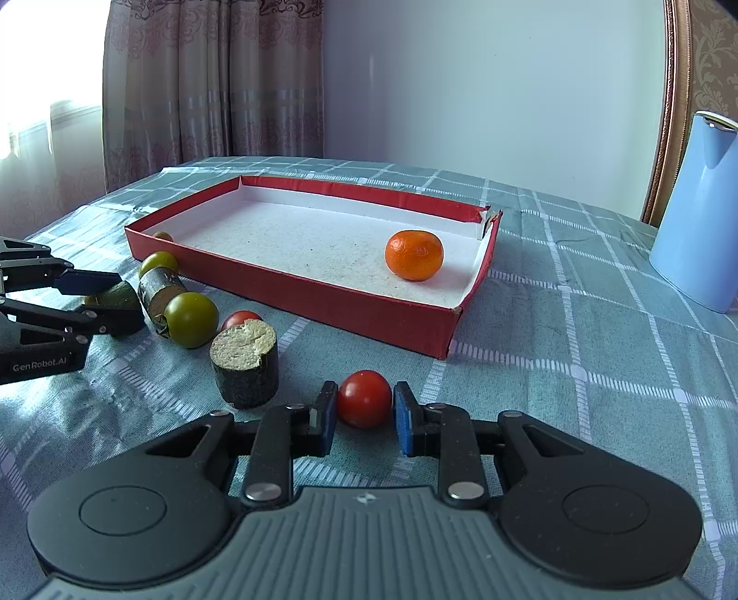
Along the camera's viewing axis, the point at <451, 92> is 96 cm out.
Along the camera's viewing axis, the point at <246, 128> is 99 cm out.
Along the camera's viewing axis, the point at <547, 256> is 32 cm out.
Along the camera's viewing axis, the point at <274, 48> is 97 cm out.
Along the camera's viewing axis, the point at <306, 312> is 22 cm out.
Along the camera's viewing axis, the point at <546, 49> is 71 cm out.
